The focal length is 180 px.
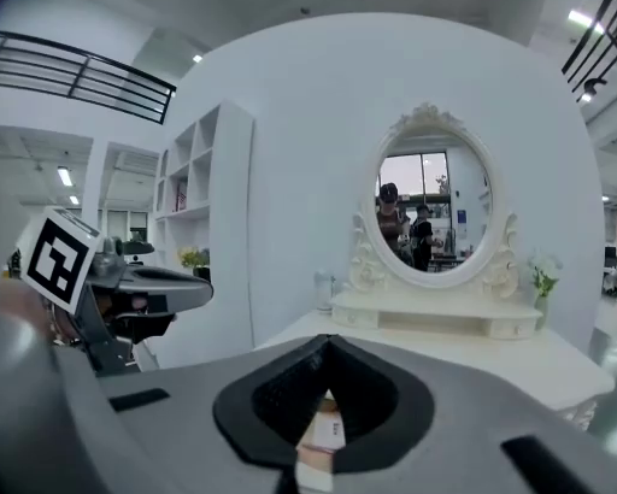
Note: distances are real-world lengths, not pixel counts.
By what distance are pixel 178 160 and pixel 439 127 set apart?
178.5 cm

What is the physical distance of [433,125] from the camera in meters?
0.530

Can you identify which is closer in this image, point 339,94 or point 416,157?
point 416,157

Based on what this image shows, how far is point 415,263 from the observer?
630 mm

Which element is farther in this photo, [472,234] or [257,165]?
[257,165]

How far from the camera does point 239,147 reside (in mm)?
1007

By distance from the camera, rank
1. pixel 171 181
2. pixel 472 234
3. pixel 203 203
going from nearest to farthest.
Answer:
1. pixel 472 234
2. pixel 203 203
3. pixel 171 181

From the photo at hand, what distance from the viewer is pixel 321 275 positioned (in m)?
0.743

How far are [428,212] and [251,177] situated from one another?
1.010 meters

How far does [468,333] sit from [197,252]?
1.429 metres

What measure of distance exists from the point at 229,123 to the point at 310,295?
1103 mm

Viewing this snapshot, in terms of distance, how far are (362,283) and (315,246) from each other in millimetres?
292

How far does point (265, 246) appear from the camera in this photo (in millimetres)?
1037

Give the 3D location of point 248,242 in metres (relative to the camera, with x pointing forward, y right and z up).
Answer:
(1.107, -0.372, 0.026)

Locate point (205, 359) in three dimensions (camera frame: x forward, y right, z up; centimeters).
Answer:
(82.5, -56.4, -60.0)

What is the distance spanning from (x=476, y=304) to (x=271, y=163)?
3.904 ft

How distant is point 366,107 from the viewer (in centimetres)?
69.4

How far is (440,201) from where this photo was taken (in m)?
0.583

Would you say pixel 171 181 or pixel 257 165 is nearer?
pixel 257 165

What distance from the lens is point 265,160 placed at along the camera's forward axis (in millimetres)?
1025

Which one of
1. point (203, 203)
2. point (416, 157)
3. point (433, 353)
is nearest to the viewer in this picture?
point (433, 353)

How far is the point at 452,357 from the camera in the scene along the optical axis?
0.358m

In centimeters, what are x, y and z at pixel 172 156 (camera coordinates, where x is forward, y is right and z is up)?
(124.0, -114.3, 74.4)
